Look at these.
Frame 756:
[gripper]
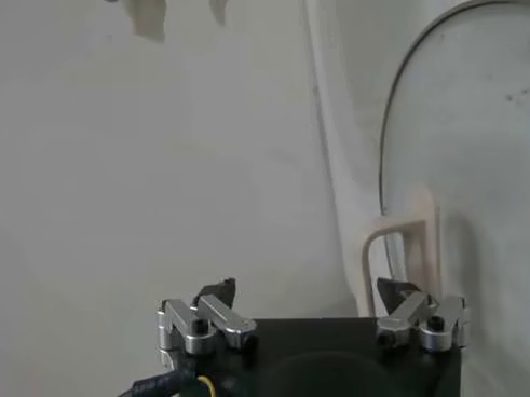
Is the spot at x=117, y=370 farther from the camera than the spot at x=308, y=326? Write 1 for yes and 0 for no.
1

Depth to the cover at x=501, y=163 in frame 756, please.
16.5 centimeters.

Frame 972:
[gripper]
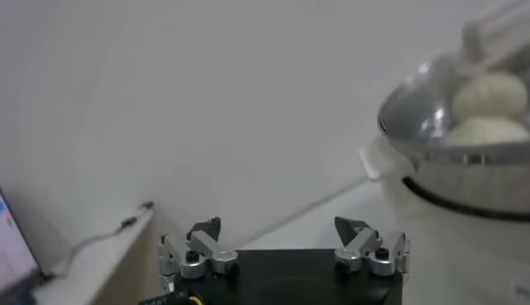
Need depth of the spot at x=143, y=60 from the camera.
58.5 centimeters.

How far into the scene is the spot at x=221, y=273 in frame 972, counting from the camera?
15.6 centimeters.

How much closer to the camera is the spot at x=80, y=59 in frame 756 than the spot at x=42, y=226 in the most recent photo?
12.7 centimeters.

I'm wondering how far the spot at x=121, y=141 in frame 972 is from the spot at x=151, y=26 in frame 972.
25.9 centimeters.

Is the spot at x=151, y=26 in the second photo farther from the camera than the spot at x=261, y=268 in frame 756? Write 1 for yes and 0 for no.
0

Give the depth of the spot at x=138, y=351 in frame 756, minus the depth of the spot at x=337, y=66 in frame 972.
9.0 centimeters.

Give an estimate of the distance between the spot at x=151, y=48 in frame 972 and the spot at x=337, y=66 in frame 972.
38.1 centimeters.

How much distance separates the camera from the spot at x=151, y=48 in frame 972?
57.7 centimeters.

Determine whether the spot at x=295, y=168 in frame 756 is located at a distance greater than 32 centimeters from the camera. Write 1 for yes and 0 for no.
1

